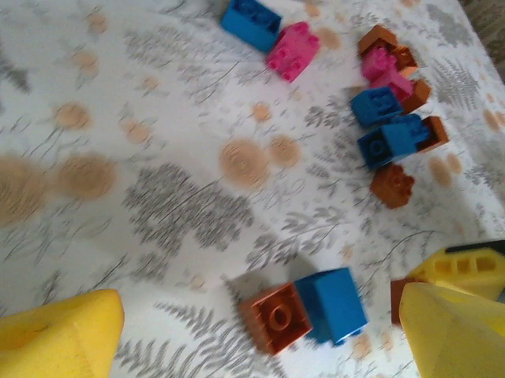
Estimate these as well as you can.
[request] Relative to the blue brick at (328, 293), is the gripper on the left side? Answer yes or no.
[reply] Yes
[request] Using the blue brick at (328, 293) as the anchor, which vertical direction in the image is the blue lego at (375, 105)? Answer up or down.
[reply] Up
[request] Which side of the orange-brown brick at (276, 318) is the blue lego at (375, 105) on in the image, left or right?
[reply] Right
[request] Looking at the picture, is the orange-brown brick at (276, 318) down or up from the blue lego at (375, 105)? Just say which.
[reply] Down
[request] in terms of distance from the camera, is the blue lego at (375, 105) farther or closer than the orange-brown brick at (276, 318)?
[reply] Farther
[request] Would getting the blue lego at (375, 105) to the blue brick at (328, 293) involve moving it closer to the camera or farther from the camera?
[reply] Closer
